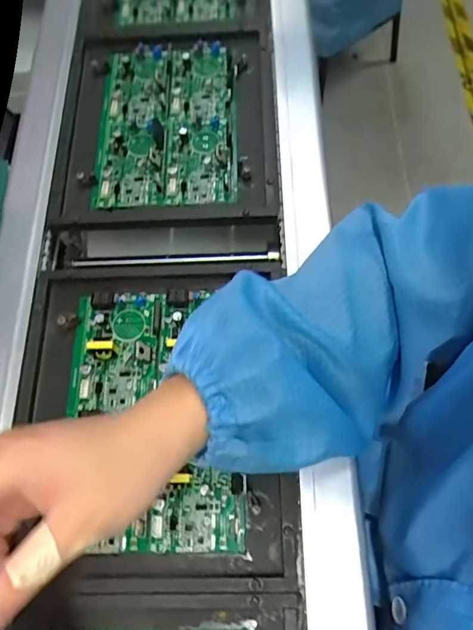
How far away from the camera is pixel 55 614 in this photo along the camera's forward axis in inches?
13.68

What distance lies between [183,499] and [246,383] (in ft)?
0.521

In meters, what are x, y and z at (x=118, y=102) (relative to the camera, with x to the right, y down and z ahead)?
(-0.133, -0.240, 0.526)

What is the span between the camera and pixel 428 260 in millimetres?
322

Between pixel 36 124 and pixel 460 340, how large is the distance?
501mm

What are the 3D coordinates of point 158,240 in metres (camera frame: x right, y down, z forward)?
(-0.099, -0.094, 0.595)

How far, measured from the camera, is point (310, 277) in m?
0.358

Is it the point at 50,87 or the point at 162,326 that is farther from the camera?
the point at 50,87

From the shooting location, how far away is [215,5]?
574 mm

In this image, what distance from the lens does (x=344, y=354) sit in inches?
12.32

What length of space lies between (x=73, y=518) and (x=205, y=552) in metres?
0.171

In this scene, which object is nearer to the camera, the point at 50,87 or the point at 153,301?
the point at 153,301

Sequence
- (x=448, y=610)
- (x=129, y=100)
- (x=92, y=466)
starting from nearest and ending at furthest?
(x=92, y=466) < (x=448, y=610) < (x=129, y=100)

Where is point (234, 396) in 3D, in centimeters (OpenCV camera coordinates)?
(-0.1, 4.7, 27.3)

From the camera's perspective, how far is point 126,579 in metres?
0.349

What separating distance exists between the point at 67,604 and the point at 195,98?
0.498 meters

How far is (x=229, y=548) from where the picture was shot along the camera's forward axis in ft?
1.177

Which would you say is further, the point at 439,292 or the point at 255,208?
the point at 255,208

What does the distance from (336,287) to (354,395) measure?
79 mm

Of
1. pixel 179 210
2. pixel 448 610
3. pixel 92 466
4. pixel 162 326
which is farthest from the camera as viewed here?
pixel 179 210

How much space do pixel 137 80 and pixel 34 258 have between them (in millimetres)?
243

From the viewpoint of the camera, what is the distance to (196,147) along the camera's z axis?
0.500 meters

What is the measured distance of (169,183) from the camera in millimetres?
482
